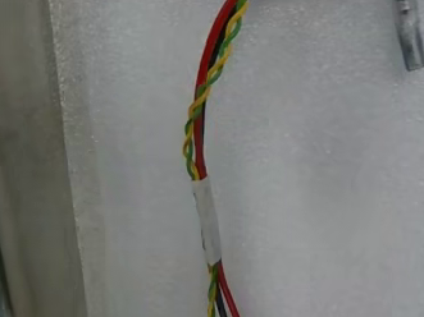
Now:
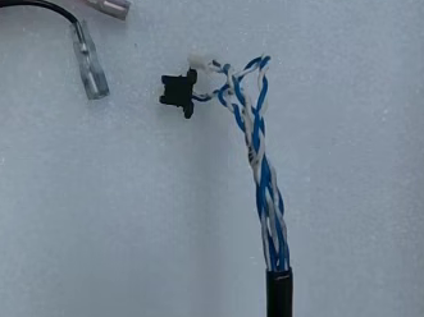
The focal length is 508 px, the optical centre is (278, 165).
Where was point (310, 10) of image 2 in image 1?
out of view
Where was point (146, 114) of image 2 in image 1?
out of view
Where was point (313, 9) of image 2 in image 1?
out of view
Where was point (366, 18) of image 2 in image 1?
out of view
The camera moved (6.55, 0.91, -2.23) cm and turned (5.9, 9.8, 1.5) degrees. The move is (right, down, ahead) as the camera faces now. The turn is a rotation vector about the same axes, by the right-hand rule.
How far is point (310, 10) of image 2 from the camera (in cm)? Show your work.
In image 1: out of view, so can't triangulate
Depth ≈ 16.3 cm
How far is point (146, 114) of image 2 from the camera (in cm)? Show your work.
In image 1: out of view, so can't triangulate
Depth ≈ 15.9 cm
